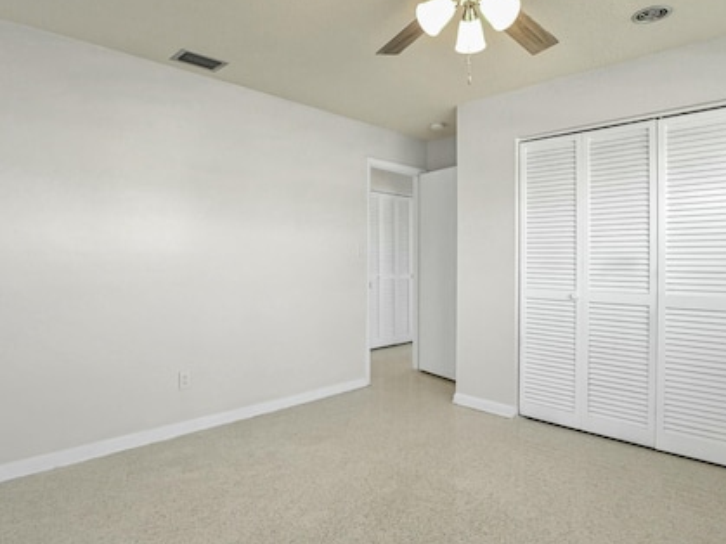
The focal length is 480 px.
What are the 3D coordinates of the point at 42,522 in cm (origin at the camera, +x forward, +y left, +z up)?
(226, 146, -114)

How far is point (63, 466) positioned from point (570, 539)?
8.90ft

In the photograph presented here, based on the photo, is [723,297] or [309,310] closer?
[723,297]

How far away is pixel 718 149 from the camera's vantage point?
8.97 ft

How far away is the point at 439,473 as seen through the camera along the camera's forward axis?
272 centimetres

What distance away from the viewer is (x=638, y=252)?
307 cm

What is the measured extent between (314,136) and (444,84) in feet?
3.99

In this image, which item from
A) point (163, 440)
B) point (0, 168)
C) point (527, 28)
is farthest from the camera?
point (163, 440)

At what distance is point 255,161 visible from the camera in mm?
3714

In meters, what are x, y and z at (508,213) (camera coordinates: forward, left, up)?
(3.64, -1.12, 0.45)

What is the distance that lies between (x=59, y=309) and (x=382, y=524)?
84.7 inches

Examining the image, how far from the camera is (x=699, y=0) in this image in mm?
2272

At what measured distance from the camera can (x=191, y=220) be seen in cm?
337

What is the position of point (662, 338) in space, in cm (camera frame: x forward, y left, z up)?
(297, -188, -41)

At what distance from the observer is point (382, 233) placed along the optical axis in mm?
6381

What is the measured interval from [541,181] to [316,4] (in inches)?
80.4

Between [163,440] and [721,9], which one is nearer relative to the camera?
[721,9]

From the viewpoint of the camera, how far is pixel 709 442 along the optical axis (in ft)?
9.22

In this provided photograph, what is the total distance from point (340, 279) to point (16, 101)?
2.59 m

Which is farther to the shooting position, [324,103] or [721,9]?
[324,103]

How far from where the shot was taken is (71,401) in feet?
9.47

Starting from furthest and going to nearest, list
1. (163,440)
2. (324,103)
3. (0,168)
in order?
(324,103) > (163,440) > (0,168)

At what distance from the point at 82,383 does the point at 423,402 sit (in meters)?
2.49
